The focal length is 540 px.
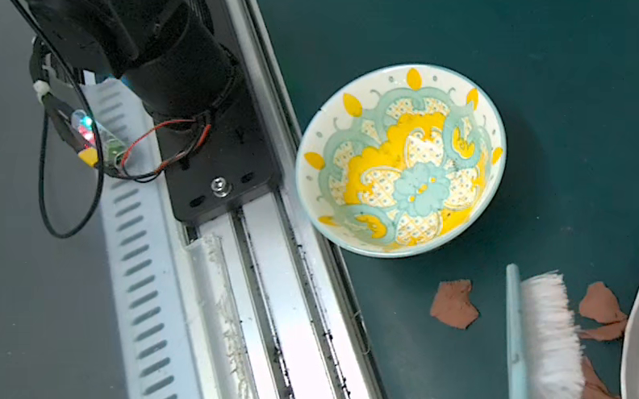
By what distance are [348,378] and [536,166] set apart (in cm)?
17.7

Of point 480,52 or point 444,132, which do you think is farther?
point 480,52

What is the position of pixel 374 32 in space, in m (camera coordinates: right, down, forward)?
(0.048, -0.127, 0.456)

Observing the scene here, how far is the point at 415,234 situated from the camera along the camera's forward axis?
35.0 centimetres

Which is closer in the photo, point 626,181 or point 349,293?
point 626,181

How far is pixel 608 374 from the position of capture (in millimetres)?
273

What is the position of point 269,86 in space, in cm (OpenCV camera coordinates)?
(-3.3, -8.3, 46.8)

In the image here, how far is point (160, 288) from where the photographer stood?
16.25 inches

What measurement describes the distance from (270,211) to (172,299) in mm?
80

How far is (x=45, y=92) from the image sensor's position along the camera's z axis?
1.578 ft

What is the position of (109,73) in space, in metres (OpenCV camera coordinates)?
(-0.113, -0.068, 0.380)

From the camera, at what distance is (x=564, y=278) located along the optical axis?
1.013 ft

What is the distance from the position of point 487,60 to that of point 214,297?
0.817 ft

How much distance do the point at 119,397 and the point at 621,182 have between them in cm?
33.9

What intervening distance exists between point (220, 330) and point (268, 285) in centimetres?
3.7

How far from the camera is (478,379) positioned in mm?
305

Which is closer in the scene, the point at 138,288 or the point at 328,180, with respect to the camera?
the point at 328,180

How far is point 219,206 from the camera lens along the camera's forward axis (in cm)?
41.7

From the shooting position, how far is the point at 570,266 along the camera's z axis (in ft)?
1.018

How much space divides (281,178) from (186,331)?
4.41 inches

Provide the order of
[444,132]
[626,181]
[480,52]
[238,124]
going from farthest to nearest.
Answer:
[238,124] → [480,52] → [444,132] → [626,181]

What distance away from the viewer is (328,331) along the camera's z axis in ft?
1.183

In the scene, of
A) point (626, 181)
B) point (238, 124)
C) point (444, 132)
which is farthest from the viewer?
point (238, 124)
